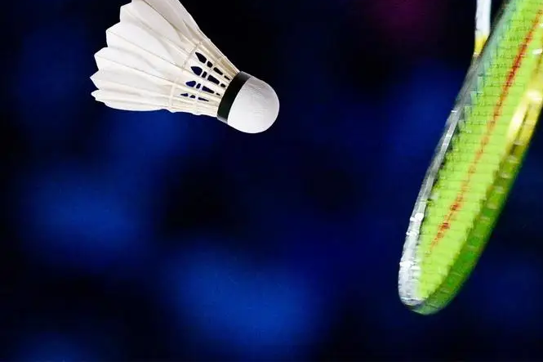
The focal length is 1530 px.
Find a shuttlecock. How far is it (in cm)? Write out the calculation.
Position in the image: (175, 68)
Opposite edges: (107, 30), (275, 118)
Size in the image = √((275 − 107)² + (118 − 30)²) = 190 px
True size ≈ 8.3 cm
Distance from the camera = focal length × true size ÷ size in the image = 1530 × 8.3 ÷ 190 = 66.8 cm
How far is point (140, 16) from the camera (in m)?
0.671
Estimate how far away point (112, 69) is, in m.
0.673
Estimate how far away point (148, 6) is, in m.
0.671
